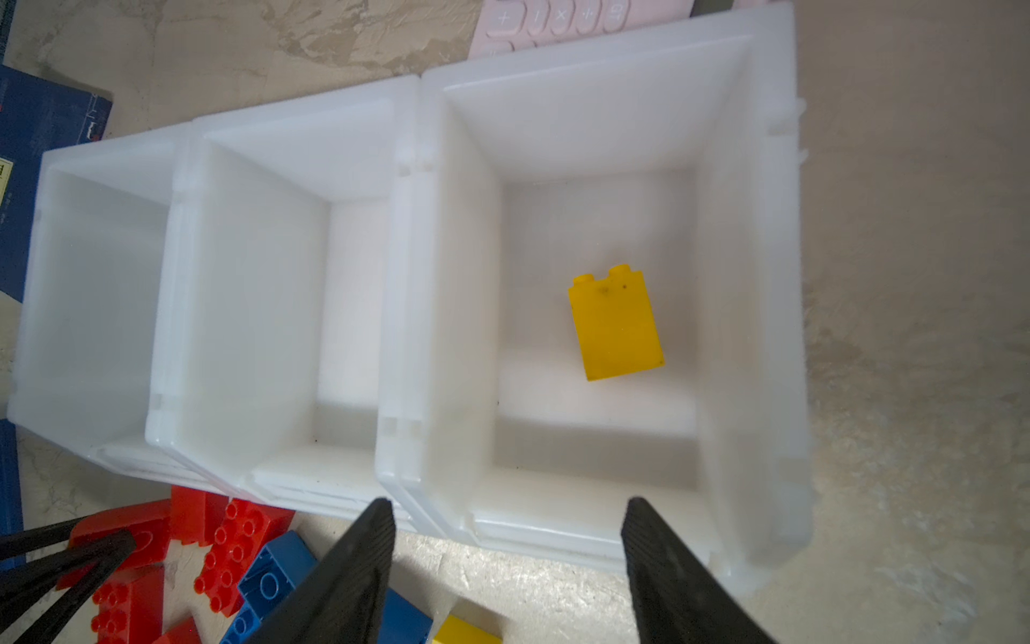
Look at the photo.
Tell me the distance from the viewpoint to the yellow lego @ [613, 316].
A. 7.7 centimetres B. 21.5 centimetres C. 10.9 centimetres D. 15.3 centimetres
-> D.
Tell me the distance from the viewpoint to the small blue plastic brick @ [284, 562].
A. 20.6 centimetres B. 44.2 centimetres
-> A.
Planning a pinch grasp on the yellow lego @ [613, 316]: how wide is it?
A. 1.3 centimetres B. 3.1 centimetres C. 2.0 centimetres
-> B.
